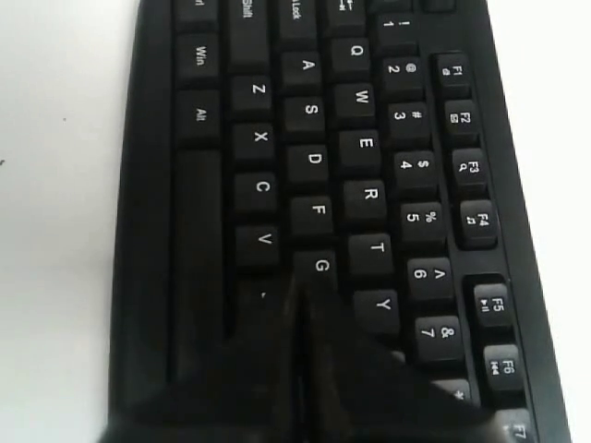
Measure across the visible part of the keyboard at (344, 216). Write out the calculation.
Actual size ~ 14.1 cm
Edge pixels: (118, 210), (526, 221)
Apparent size = sqrt((526 - 118)**2 + (221 - 210)**2) = 408 px
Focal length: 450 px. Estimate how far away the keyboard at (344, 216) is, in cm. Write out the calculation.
Depth = focal length * actual size / apparent size = 450 * 14.1 / 408 = 15.6 cm
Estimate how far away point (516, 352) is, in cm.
14.3
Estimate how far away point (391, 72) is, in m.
0.167
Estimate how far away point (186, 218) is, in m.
0.154
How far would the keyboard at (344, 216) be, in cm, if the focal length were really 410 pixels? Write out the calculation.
Depth = focal length * actual size / apparent size = 410 * 14.1 / 408 = 14.2 cm
